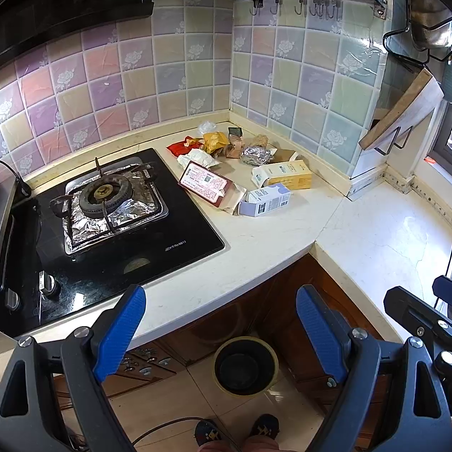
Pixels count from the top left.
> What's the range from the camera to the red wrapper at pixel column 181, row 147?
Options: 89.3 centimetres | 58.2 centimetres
58.2 centimetres
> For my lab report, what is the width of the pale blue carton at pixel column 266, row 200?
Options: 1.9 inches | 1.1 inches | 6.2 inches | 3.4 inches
1.9 inches
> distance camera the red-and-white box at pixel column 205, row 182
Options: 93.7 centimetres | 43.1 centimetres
43.1 centimetres
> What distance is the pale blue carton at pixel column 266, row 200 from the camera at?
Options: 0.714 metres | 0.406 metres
0.406 metres
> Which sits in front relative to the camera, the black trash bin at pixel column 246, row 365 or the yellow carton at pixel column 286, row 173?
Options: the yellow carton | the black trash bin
the yellow carton
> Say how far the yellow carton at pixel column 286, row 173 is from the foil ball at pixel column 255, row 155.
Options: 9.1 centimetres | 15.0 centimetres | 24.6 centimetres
9.1 centimetres
